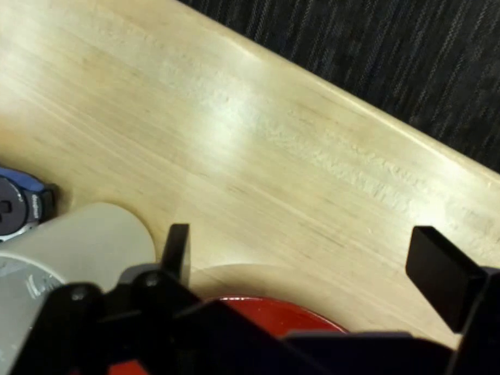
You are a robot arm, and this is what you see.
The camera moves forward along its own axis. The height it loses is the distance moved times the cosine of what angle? 17 degrees.
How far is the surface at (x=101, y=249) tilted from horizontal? 84 degrees.
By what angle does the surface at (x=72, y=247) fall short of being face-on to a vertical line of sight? 87 degrees.
